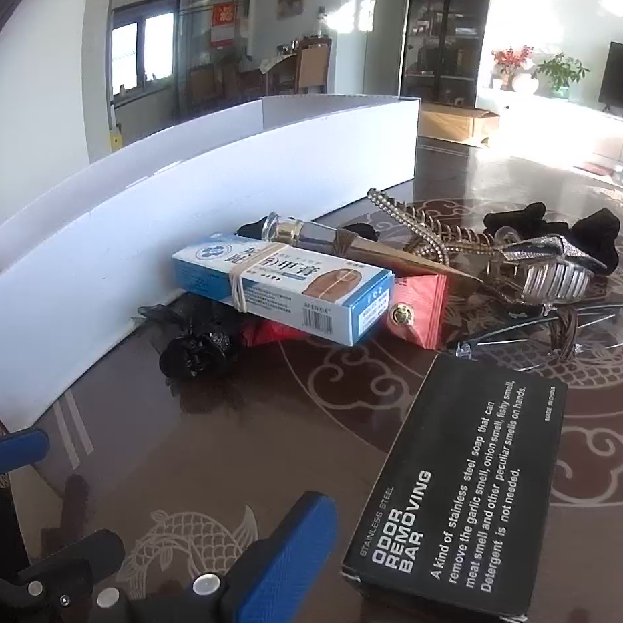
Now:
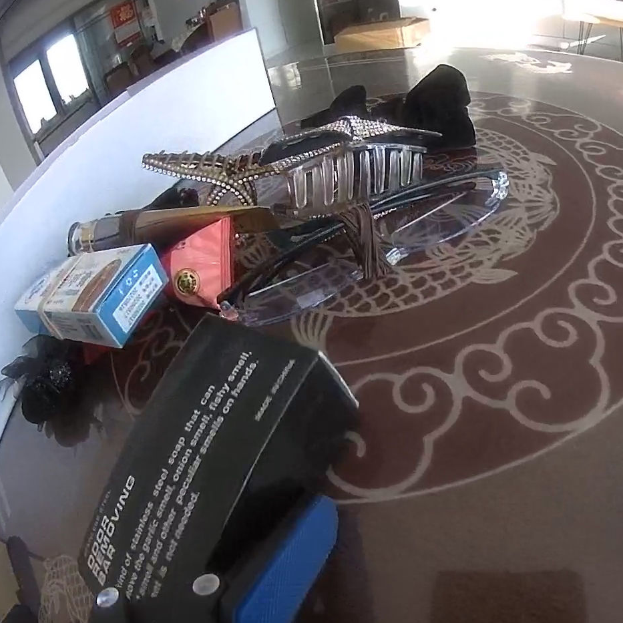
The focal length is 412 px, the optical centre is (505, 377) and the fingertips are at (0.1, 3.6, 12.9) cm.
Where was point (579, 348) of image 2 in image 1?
out of view
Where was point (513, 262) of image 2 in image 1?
out of view
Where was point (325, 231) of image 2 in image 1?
[545, 319]
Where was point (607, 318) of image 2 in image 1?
out of view
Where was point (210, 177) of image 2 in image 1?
[427, 235]
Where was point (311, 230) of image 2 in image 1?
[523, 312]
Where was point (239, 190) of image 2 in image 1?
[443, 255]
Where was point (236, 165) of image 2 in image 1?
[449, 235]
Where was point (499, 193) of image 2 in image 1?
out of view
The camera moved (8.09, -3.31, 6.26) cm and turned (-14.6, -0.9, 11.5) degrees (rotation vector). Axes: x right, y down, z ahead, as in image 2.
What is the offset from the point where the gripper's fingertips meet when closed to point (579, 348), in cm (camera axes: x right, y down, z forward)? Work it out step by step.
Match in image 1: out of view, so can't triangulate
Estimated depth ≈ 14.3 cm
Right of the camera = (x − centre x) × depth ÷ focal length = (579 − 505) × 14.3 ÷ 412 = 2.6 cm
Down from the camera = (y − centre y) × depth ÷ focal length = (348 − 377) × 14.3 ÷ 412 = -1.0 cm
From the fingertips = (right, down, depth) − fingertips = (2.6, -1.0, 14.3) − (0.1, 3.6, 12.9) = (2.5, -4.6, 1.4) cm
If I closed now, would that point be between the fingertips? no
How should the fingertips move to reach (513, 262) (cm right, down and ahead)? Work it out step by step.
Match in image 1: out of view, so can't triangulate
Estimated depth ≈ 16.6 cm
Right of the camera ≈ 0.3 cm
Down from the camera ≈ -4.8 cm
From the fingertips = (right, down, depth) − fingertips = (0.3, -4.8, 16.6) − (0.1, 3.6, 12.9) = (0.2, -8.4, 3.7) cm
If I closed now, would that point be between the fingertips? no
